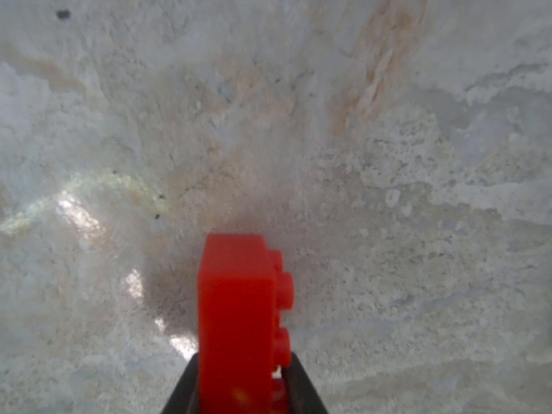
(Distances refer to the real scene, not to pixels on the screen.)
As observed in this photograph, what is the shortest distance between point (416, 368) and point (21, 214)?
16.0 centimetres

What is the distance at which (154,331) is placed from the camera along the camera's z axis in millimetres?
98

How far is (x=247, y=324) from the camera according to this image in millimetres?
70

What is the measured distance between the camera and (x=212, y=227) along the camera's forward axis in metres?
0.095

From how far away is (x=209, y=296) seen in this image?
0.067m

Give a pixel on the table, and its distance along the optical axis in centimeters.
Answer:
(415, 166), 10.6 centimeters

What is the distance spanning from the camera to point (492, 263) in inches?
4.85

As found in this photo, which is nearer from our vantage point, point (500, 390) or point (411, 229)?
point (411, 229)

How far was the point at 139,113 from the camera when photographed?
0.269 ft

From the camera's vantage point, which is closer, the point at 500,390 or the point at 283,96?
the point at 283,96

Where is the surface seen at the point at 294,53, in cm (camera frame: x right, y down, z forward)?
(0.5, -4.4, 8.8)

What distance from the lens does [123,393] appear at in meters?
0.101

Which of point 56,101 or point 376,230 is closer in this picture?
point 56,101

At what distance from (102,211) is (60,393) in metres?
0.068

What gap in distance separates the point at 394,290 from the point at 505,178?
5.6 centimetres

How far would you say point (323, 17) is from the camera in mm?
88

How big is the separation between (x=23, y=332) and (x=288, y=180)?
0.341 ft

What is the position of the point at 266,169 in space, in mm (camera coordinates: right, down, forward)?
(-4, -12, 95)
